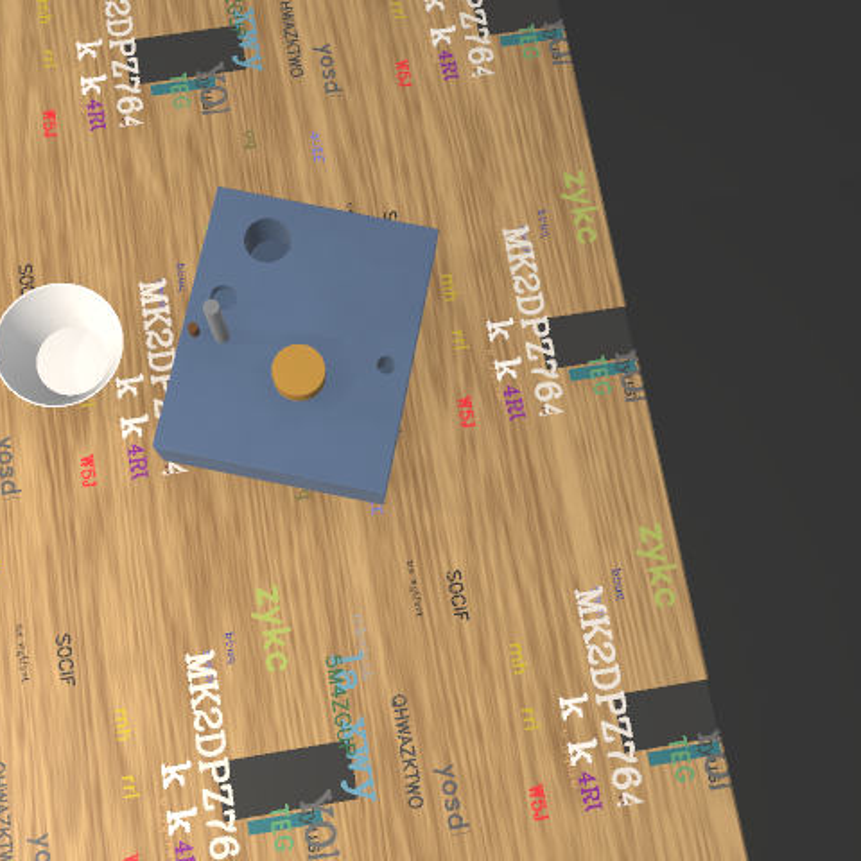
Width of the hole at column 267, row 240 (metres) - 0.031 metres
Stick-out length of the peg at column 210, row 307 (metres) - 0.056 metres
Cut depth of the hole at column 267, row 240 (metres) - 0.037 metres
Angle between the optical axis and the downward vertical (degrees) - 13°
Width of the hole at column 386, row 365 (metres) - 0.012 metres
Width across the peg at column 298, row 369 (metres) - 0.033 metres
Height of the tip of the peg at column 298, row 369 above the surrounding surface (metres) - 0.014 metres
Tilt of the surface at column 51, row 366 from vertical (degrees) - 90°
